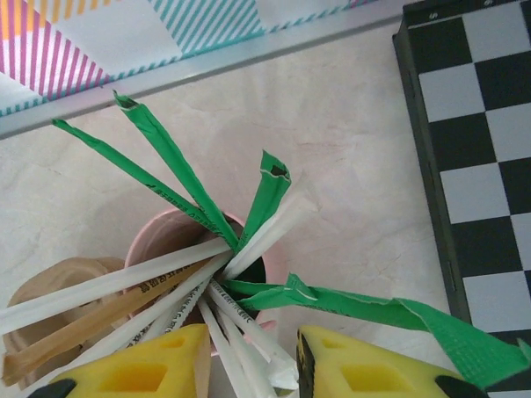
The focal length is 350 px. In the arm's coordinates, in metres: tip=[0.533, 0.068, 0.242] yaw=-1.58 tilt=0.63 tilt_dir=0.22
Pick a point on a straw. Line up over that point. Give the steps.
Straw: pixel (8, 320)
Going straight down, the gripper lands at: (292, 289)
Gap right in the image ≈ -0.138 m
Gap up in the image ≈ -0.006 m
Image right, in the arm's axes = (cos(yaw), sin(yaw)) = (cos(-1.58), sin(-1.58)) = (-0.009, -1.000)
Image up, in the arm's axes = (-sin(yaw), cos(yaw)) = (1.000, -0.009)
Move = gap right × image right + gap up × image up = -0.138 × (-0.009, -1.000) + (-0.006) × (1.000, -0.009) = (-0.005, 0.138) m
Goal = tip + move = (0.533, 0.068) + (-0.005, 0.138) = (0.528, 0.206) m
Length of the move = √((-0.005)² + 0.138²) = 0.138 m
Lined up already (within 0.02 m)? 0.138 ≥ 0.02, so no
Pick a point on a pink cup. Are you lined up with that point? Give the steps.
Pink cup: pixel (170, 232)
Going straight down, the gripper lands at: (292, 289)
Gap right in the image ≈ -0.082 m
Gap up in the image ≈ 0.045 m
Image right, in the arm's axes = (cos(yaw), sin(yaw)) = (cos(-1.58), sin(-1.58)) = (-0.009, -1.000)
Image up, in the arm's axes = (-sin(yaw), cos(yaw)) = (1.000, -0.009)
Move = gap right × image right + gap up × image up = -0.082 × (-0.009, -1.000) + 0.045 × (1.000, -0.009) = (0.046, 0.082) m
Goal = tip + move = (0.533, 0.068) + (0.046, 0.082) = (0.579, 0.150) m
Length of the move = √(0.046² + 0.082²) = 0.094 m
Lined up (within 0.02 m)? 0.094 ≥ 0.02, so no
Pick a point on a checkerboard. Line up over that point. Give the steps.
Checkerboard: pixel (465, 54)
Going straight down, the gripper lands at: (292, 289)
Gap right in the image ≈ 0.141 m
Gap up in the image ≈ 0.180 m
Image right, in the arm's axes = (cos(yaw), sin(yaw)) = (cos(-1.58), sin(-1.58)) = (-0.009, -1.000)
Image up, in the arm's axes = (-sin(yaw), cos(yaw)) = (1.000, -0.009)
Move = gap right × image right + gap up × image up = 0.141 × (-0.009, -1.000) + 0.180 × (1.000, -0.009) = (0.179, -0.143) m
Goal = tip + move = (0.533, 0.068) + (0.179, -0.143) = (0.712, -0.075) m
Length of the move = √(0.179² + (-0.143)²) = 0.229 m
Lined up already (within 0.02 m)? 0.229 ≥ 0.02, so no
